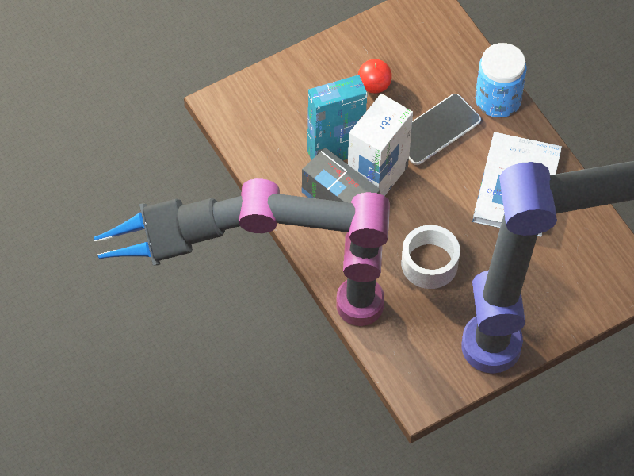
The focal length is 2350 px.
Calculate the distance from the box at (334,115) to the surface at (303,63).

roughly 0.26 meters

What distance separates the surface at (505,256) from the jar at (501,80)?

roughly 0.52 meters

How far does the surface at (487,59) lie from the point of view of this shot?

roughly 4.00 meters

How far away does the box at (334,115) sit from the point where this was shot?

roughly 3.91 meters

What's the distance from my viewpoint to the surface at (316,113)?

roughly 3.88 meters

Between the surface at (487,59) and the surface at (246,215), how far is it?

roughly 0.58 meters

